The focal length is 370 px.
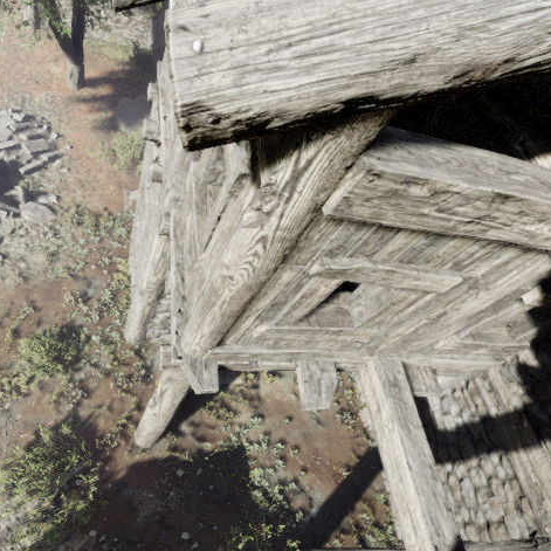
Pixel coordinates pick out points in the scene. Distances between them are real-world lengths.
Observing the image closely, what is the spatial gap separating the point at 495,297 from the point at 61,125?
14.3 metres

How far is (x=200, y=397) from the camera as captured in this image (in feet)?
26.0

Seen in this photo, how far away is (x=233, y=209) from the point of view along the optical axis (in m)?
3.11

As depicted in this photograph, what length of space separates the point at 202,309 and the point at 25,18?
19.7 meters

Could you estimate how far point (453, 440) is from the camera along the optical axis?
630 centimetres

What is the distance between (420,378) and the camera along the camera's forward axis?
17.1 feet

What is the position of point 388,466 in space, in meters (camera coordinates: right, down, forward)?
(1.34, 2.28, 4.44)

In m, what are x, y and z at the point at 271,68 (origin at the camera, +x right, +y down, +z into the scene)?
(-0.02, -0.80, 1.51)

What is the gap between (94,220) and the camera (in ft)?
34.5

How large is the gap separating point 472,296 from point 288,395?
17.8 ft

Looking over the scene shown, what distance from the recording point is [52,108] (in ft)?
44.2

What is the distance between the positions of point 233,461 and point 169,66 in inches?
287

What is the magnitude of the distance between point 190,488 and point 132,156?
10209 millimetres

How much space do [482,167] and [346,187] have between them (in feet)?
3.21

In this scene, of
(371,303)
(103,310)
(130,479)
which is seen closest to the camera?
(371,303)

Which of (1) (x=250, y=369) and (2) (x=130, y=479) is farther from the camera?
(2) (x=130, y=479)

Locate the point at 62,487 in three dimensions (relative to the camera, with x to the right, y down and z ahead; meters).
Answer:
(-3.83, 3.80, 6.24)

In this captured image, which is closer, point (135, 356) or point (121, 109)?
point (135, 356)

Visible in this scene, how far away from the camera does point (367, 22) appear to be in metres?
1.48

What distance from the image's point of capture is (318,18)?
148 cm

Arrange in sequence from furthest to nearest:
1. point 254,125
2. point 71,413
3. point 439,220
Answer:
point 71,413, point 439,220, point 254,125

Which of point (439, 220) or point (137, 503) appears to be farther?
point (137, 503)

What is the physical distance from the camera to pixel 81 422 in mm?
7078
